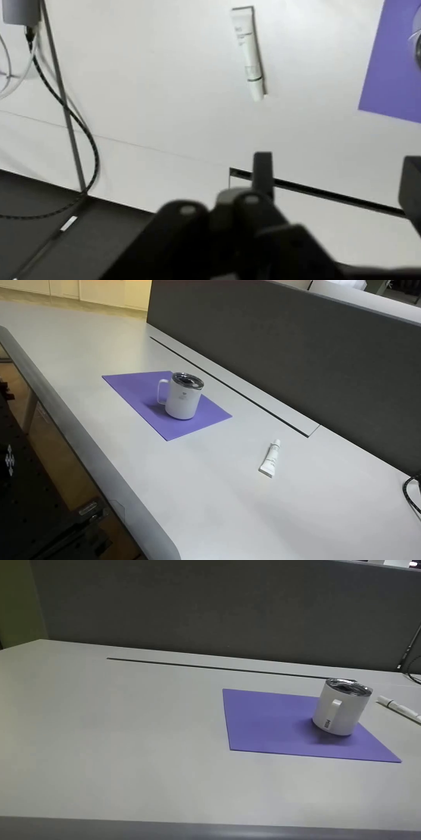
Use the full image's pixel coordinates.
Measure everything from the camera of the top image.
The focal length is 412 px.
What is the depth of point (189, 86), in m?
0.70
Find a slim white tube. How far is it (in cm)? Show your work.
Position in the image: (248, 48)
Opposite edges: (241, 6), (255, 101)
Size in pixels = sqrt((255 - 241)^2 + (101 - 6)^2) = 96 px
Physical size: about 14.5 cm
Depth = focal length * physical size / size in pixels = 412 * 14.5 / 96 = 62.2 cm
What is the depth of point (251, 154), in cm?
73.9
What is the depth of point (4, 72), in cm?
80.2
